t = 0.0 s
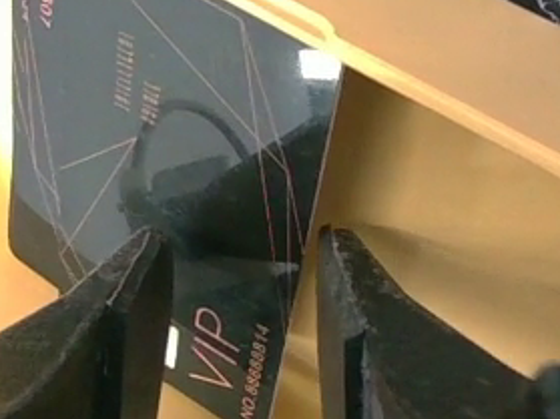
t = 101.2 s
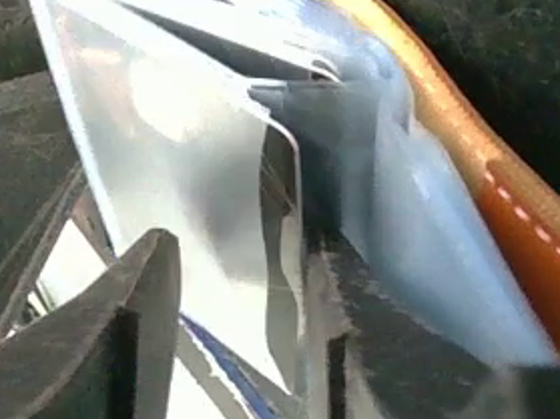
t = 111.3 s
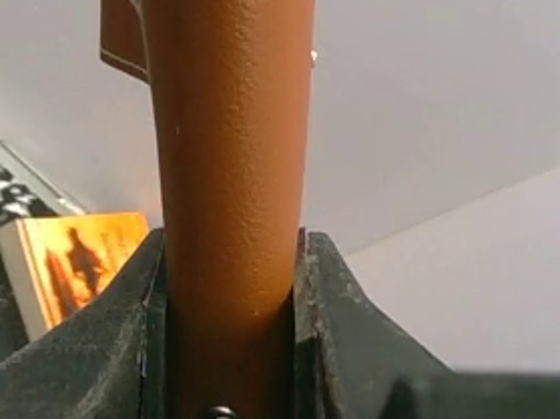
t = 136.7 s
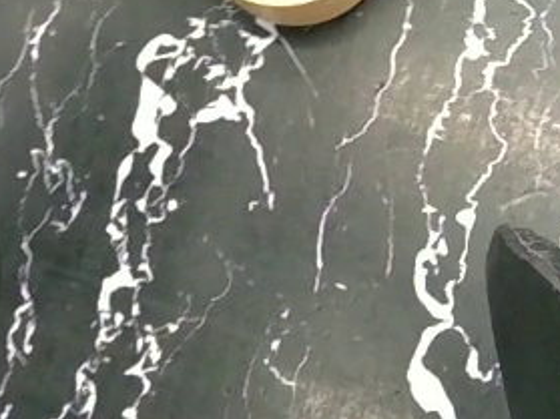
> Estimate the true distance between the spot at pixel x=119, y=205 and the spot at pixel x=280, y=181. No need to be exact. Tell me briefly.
That's roughly 0.07 m.
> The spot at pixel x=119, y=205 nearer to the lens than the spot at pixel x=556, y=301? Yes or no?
no
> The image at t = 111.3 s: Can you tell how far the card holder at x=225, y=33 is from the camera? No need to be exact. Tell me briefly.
Roughly 0.09 m.
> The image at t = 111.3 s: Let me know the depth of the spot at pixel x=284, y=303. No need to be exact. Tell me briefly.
Roughly 0.12 m.
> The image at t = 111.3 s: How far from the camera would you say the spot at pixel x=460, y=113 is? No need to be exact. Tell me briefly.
Roughly 0.74 m.
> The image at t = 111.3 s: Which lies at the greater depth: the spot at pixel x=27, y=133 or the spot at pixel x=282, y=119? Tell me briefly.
It would be the spot at pixel x=27, y=133.
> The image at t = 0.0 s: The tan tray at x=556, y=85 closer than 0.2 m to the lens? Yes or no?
yes
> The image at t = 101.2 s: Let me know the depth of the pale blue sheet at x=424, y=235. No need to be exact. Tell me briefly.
Depth: 0.11 m.
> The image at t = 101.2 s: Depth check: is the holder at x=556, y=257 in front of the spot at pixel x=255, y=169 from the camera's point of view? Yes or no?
yes
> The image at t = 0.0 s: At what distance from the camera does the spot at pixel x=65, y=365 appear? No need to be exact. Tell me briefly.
0.09 m, roughly.
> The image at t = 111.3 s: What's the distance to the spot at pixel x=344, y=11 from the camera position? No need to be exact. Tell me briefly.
It's roughly 0.67 m from the lens.
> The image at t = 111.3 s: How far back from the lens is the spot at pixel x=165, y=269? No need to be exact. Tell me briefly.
Depth: 0.12 m.
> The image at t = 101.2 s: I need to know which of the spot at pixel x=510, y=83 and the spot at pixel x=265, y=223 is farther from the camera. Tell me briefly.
My answer is the spot at pixel x=265, y=223.
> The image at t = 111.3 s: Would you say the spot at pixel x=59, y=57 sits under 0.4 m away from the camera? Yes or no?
no
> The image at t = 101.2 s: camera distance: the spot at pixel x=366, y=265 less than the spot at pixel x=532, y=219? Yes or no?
no
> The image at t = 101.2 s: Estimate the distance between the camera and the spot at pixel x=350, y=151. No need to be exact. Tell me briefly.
It's roughly 0.12 m from the lens.
